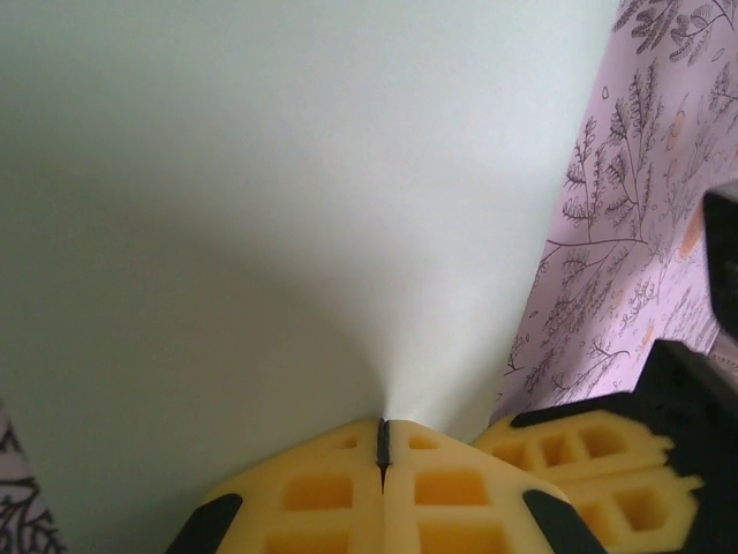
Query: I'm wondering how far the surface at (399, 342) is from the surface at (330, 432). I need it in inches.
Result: about 0.8 in
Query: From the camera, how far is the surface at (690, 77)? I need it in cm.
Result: about 14.8 cm
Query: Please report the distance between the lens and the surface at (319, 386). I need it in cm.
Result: about 7.5 cm
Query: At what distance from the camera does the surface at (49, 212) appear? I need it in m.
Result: about 0.041 m
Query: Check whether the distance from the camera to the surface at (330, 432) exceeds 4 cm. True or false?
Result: true
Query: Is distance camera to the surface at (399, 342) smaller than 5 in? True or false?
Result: true
